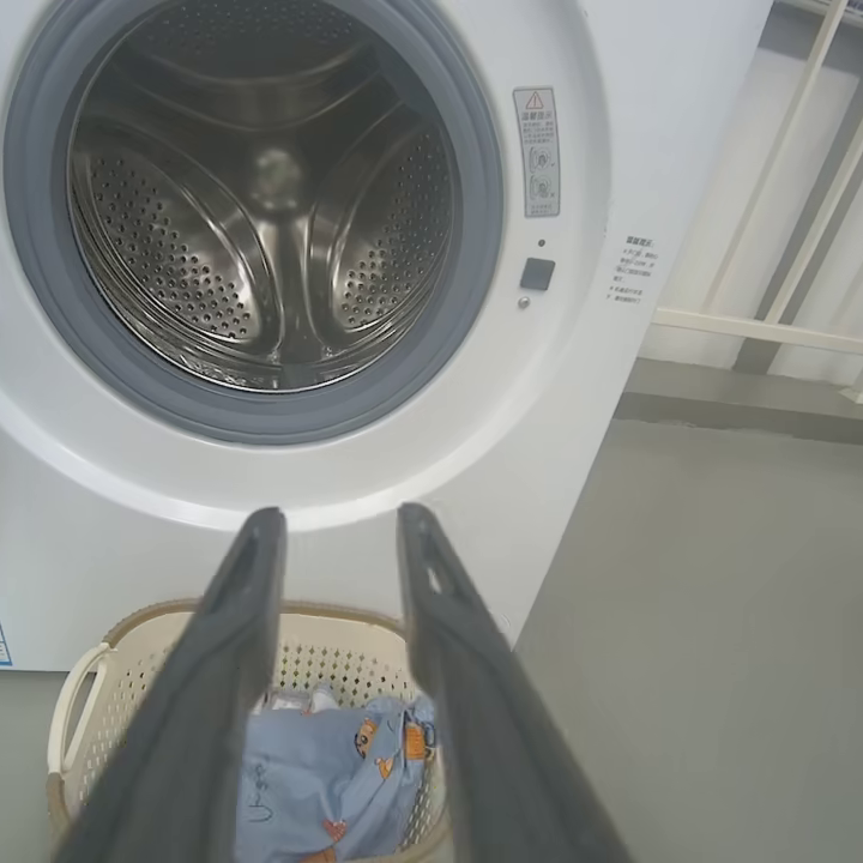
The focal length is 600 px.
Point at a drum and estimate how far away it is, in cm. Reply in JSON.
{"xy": [273, 240], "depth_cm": 44.4}
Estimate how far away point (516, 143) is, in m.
0.380
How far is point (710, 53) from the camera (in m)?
0.348
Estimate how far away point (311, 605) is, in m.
0.544
